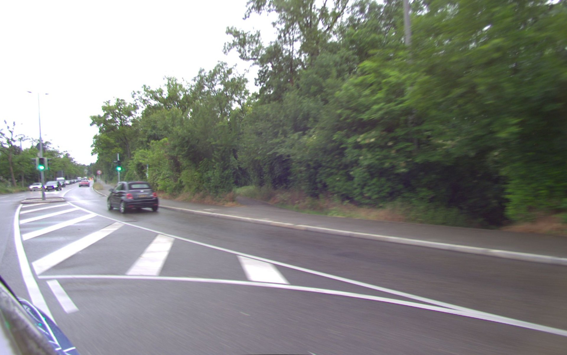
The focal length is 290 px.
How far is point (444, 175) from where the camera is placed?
38.9 feet

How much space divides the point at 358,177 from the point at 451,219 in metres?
3.68

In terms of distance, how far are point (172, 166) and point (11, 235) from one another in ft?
48.6

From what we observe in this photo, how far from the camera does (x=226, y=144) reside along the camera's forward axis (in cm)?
1634

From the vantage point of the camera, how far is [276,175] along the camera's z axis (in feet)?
68.7

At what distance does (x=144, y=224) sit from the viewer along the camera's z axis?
10208 mm

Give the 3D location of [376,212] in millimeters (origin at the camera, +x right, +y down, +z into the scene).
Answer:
(3680, 1321, 11092)

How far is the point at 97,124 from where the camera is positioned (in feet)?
208

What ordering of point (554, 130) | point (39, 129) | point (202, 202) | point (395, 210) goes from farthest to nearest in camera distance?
point (39, 129) → point (202, 202) → point (395, 210) → point (554, 130)

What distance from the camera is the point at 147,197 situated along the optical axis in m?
13.1

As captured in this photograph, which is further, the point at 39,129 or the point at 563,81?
the point at 39,129

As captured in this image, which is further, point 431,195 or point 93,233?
point 431,195

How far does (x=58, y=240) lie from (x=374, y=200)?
10.7 metres

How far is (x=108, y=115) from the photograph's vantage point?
6507 centimetres

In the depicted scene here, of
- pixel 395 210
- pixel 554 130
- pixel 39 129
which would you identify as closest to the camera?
pixel 554 130

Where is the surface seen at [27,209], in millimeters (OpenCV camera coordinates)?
(-14213, 1805, 16641)

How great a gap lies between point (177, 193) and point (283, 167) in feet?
29.2

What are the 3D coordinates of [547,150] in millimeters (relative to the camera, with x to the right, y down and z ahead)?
(7043, -654, 7722)

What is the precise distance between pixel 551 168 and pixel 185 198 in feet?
60.9

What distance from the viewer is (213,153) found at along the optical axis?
60.9ft

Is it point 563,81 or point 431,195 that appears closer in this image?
point 563,81

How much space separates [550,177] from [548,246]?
5.76ft

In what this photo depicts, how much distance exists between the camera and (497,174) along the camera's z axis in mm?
12568
